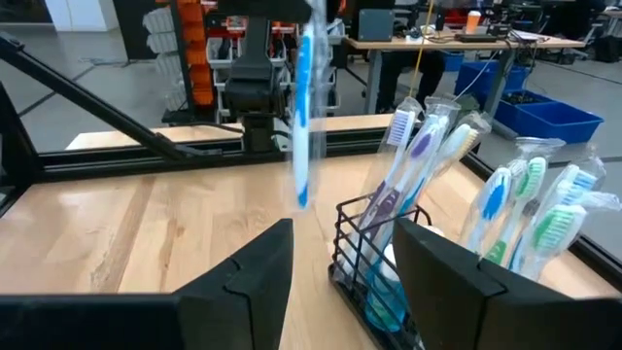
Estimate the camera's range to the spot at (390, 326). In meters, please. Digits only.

0.27

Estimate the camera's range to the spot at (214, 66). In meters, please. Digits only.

1.92

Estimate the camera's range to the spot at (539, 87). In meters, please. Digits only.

3.81

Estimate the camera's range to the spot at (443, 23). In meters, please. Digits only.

2.33

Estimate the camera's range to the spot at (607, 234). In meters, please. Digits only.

1.68

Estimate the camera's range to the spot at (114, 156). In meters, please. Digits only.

0.53

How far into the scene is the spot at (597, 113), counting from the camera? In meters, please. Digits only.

3.10

